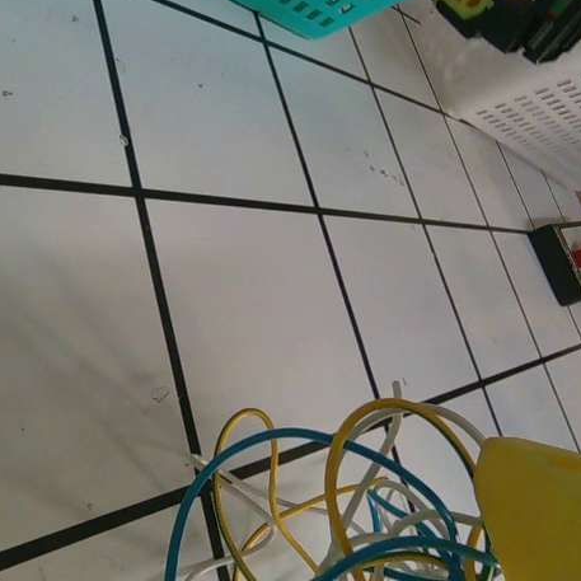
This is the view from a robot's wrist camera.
Q: Does the right half of the photo contain less or more of the white basket at (558, 111) than the left half?
A: more
Q: Seen through the back of a slide of this image, which side holds the white basket at (558, 111), left or right?
A: left
